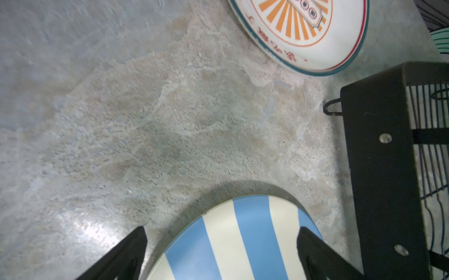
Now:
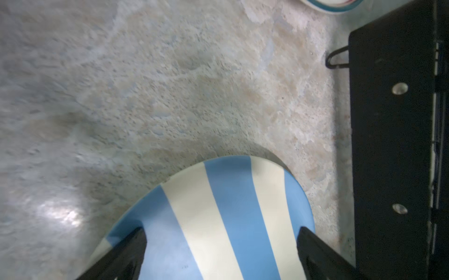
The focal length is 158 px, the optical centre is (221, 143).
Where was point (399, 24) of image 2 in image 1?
[377, 87]
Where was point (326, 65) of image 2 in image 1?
[324, 112]
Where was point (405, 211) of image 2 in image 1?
[407, 253]
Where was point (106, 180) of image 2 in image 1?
[144, 208]
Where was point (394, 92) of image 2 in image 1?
[381, 140]
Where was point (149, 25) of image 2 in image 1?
[180, 98]
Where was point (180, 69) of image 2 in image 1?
[200, 126]
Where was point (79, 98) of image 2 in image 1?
[133, 150]
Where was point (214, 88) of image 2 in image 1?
[225, 137]
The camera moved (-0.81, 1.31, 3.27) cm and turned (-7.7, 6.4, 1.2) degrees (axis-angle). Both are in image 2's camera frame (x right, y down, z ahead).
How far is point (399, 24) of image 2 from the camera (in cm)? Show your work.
Match in image 1: (377, 87)
Lens distortion: small, but non-square pixels can throw off triangulation
Depth ≈ 11.9 cm
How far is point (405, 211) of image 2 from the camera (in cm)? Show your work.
Match in image 1: (407, 253)
Lens distortion: small, but non-square pixels can throw off triangulation
Depth ≈ 13.0 cm
